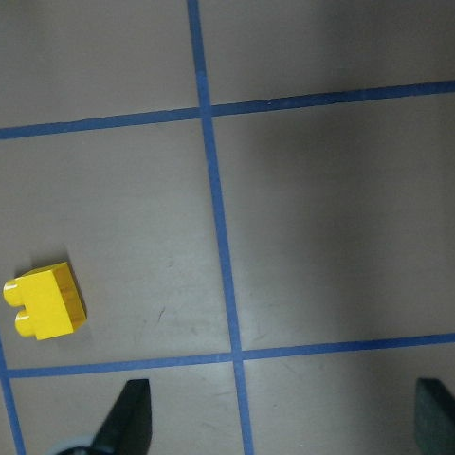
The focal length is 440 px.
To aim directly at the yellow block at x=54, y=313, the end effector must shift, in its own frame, down.
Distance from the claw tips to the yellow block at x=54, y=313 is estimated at 31 centimeters.
